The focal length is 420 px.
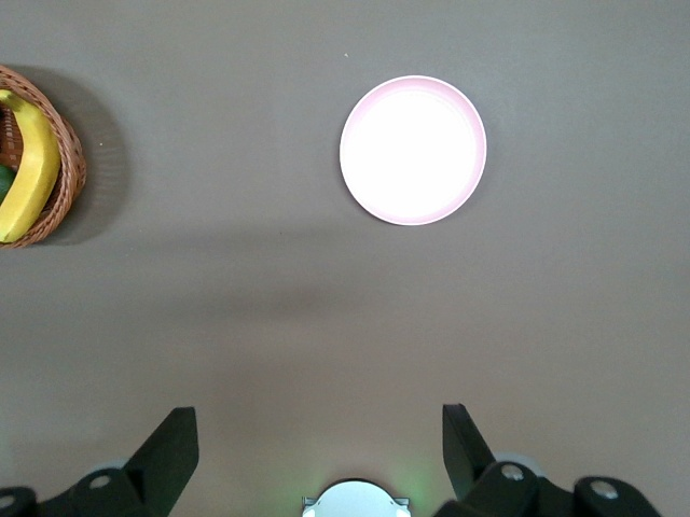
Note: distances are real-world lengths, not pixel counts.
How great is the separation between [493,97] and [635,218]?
26.8 cm

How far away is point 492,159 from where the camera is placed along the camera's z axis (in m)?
0.58

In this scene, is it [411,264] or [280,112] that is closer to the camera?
[280,112]

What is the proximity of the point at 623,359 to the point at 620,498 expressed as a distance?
66.5 centimetres

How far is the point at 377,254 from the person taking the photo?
2.028 feet

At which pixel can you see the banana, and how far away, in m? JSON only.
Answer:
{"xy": [30, 163], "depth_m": 0.554}

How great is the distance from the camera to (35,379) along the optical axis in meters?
0.69

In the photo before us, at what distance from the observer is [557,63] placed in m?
0.55

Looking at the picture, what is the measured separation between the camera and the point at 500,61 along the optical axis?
0.55 meters

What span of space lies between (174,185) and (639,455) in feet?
2.79

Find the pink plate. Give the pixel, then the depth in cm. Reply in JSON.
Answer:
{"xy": [414, 151], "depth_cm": 57.5}

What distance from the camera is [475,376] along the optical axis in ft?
2.15

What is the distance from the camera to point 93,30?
56.7 centimetres

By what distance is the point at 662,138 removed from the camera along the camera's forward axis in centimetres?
56.3

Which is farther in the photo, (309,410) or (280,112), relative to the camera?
(309,410)

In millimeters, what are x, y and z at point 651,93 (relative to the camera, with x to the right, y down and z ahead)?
(406, -223, 551)

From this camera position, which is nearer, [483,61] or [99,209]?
[483,61]

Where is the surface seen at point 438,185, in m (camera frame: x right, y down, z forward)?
(0.127, -0.104, 0.583)

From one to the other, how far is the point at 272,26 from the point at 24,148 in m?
0.37
